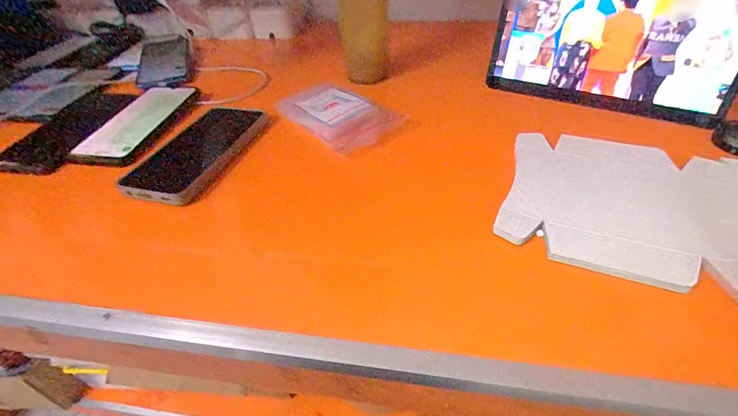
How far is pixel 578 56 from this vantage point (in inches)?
17.44

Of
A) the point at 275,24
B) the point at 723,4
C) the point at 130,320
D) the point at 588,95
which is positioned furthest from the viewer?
the point at 275,24

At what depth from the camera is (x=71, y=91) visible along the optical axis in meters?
0.573

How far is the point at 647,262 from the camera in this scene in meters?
0.280

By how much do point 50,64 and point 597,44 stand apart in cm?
84.7

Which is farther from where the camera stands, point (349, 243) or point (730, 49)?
point (349, 243)

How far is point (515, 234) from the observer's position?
30.2cm

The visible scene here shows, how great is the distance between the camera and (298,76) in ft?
2.483

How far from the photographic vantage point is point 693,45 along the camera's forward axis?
38.9 cm

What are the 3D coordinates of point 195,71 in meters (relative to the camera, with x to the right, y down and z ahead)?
(-0.281, -0.221, 0.622)

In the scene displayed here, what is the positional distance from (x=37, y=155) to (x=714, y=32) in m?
0.739

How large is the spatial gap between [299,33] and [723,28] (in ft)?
2.056

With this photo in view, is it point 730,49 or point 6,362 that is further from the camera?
point 6,362

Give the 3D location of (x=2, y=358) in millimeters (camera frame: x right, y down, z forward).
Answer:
(-742, 305, 778)

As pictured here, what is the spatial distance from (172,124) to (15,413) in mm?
1036

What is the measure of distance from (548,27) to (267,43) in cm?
47.6

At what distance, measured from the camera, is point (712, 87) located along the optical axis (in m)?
0.394

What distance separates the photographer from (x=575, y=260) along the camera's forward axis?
28.4cm

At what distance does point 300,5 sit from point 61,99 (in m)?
0.435

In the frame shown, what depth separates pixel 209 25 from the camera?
736 millimetres

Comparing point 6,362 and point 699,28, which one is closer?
point 699,28

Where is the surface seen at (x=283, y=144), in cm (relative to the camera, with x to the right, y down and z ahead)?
(-10.4, -7.8, 46.9)

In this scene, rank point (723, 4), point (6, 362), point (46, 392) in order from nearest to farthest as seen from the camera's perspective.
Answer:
point (723, 4), point (6, 362), point (46, 392)
